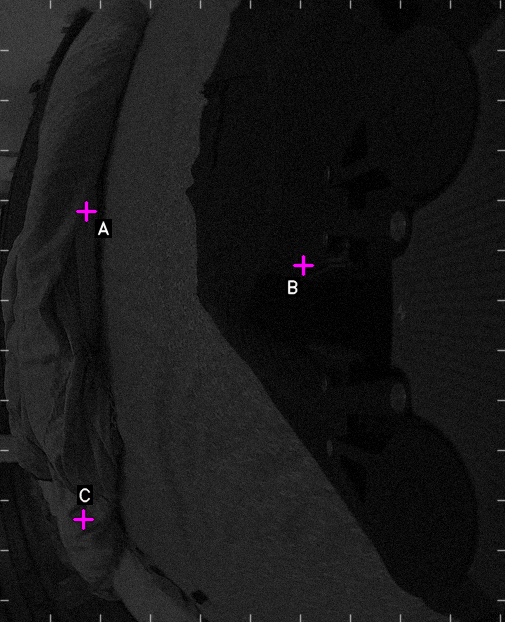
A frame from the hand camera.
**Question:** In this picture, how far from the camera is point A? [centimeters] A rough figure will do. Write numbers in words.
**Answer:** Forty-eight centimetres.

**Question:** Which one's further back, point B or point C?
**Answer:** Point C.

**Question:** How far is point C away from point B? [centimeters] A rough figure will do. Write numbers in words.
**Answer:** Seventy-four centimetres.

